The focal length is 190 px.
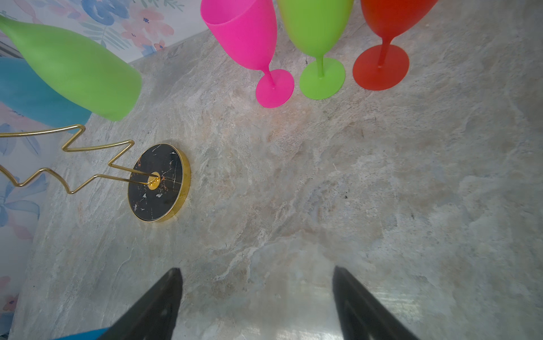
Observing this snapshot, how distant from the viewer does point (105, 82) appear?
23.7 cm

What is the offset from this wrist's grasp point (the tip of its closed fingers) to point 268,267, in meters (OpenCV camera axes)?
(0.019, 0.090, 0.197)

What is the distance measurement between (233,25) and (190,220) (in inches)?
11.85

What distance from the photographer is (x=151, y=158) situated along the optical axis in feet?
1.35

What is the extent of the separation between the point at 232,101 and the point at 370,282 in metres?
0.36

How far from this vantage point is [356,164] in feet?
0.91

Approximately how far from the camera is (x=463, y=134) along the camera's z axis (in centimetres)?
24.0

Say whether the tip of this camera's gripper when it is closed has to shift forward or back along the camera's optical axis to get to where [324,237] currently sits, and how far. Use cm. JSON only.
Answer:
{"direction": "forward", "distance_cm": 17.8}

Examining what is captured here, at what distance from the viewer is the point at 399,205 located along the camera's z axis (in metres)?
0.25

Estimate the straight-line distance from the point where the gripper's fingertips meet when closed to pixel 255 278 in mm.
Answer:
228

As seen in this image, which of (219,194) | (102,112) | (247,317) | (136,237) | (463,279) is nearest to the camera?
(463,279)

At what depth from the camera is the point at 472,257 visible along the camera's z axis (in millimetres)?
213

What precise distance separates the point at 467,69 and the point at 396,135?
0.12 meters

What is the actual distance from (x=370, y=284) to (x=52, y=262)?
0.72 m

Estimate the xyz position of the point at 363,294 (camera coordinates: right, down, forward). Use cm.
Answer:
(4.0, 4.4, 7.1)

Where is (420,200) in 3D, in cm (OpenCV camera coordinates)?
(20.8, 3.6, 24.1)

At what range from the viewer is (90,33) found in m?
0.51

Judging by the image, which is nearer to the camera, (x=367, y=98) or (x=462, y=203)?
(x=462, y=203)

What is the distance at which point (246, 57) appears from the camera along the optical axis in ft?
0.82

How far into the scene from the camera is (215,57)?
43.6 centimetres

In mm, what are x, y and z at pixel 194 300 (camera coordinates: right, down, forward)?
(-106, 208, 324)

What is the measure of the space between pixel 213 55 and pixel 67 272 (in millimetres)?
602

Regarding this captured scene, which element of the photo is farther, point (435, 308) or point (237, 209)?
point (237, 209)

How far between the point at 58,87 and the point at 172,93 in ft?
0.85

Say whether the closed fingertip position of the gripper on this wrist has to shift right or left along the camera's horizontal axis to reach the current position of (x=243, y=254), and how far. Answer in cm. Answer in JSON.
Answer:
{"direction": "left", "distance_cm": 2.2}

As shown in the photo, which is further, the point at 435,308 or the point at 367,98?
the point at 367,98

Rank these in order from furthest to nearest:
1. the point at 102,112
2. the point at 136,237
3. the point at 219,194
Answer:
1. the point at 136,237
2. the point at 219,194
3. the point at 102,112
